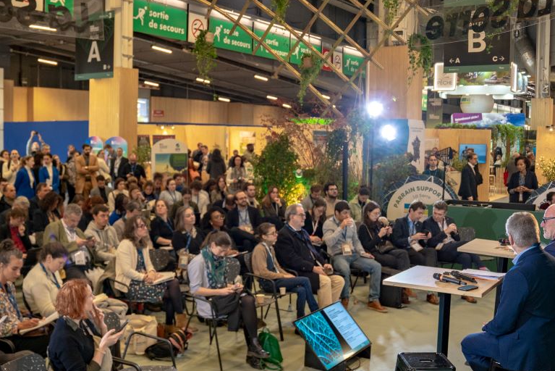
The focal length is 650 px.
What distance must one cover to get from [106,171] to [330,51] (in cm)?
475

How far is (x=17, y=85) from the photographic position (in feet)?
74.1

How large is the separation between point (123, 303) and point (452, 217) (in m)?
5.29

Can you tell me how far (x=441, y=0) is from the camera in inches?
408

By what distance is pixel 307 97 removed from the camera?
22063 millimetres

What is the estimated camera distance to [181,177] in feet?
32.5

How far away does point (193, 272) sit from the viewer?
561 centimetres

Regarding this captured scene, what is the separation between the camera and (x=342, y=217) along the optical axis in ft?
24.7

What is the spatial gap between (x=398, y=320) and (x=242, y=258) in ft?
5.86

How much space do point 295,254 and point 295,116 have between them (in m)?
6.17

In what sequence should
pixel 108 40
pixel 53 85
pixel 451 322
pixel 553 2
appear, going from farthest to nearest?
1. pixel 53 85
2. pixel 108 40
3. pixel 553 2
4. pixel 451 322

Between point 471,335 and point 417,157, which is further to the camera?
point 417,157

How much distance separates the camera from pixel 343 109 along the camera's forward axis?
12008 millimetres

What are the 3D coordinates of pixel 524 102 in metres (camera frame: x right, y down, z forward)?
(13.88, -4.67, 37.53)

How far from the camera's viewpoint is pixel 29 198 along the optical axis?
371 inches

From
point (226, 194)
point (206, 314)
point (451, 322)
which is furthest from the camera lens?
point (226, 194)

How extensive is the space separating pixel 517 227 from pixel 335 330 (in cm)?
216

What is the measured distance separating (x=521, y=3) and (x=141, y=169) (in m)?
7.22

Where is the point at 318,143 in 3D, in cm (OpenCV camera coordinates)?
(71, -73, 1152)

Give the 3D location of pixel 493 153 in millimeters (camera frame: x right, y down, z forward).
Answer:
(5646, -845, 17421)

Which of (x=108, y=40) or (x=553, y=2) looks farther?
(x=108, y=40)

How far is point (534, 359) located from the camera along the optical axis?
3780 mm

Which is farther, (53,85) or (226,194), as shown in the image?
(53,85)
